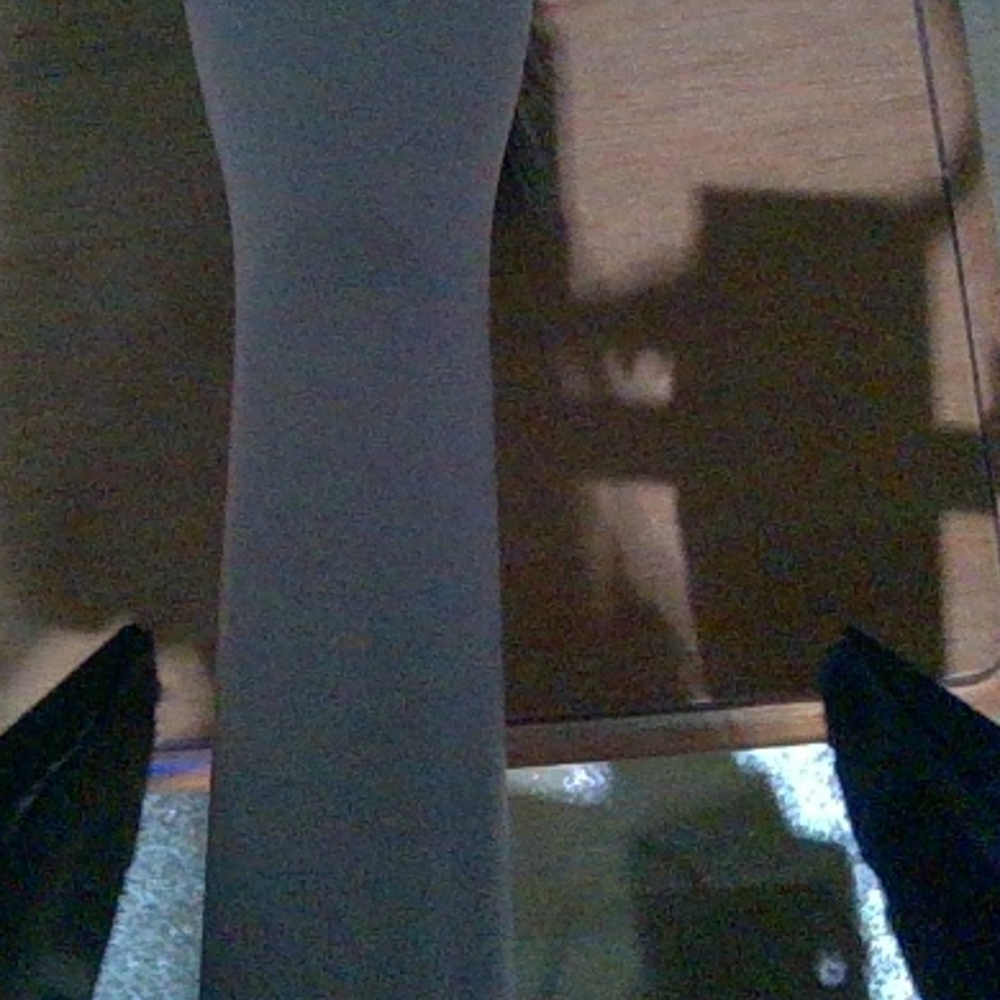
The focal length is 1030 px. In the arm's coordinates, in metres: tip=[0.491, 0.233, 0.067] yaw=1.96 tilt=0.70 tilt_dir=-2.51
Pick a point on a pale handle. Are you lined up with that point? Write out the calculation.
Pale handle: pixel (350, 324)
Where the gripper would land if it went straight down: (480, 667)
Error right in the image ≈ -0.011 m
Error up in the image ≈ 0.031 m
Image right, in the arm's axes = (cos(yaw), sin(yaw)) = (cos(1.96), sin(1.96)) = (-0.379, 0.925)
Image up, in the arm's axes = (-sin(yaw), cos(yaw)) = (-0.925, -0.379)
Move = error right * image right + error up * image up = -0.011 * (-0.379, 0.925) + 0.031 * (-0.925, -0.379) = (-0.025, -0.022) m
New position = tip + move = (0.491, 0.233) + (-0.025, -0.022) = (0.466, 0.211) m
Distance to move = sqrt((-0.025)^2 + (-0.022)^2) = 0.033 m
Lined up (within 0.02 m)? 0.033 >= 0.02, so no
